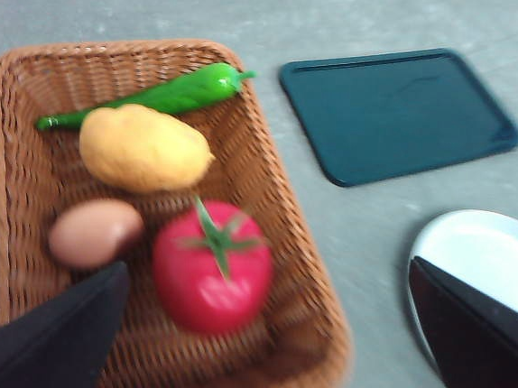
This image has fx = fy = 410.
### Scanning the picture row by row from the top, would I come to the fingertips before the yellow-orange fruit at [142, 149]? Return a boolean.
false

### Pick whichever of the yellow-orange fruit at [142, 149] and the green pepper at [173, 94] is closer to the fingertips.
yellow-orange fruit

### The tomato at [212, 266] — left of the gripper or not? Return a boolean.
true

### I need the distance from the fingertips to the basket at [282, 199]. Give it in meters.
0.175

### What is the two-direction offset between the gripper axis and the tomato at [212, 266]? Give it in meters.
left 0.035, down 0.068

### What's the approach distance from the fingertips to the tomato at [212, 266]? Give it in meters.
0.104

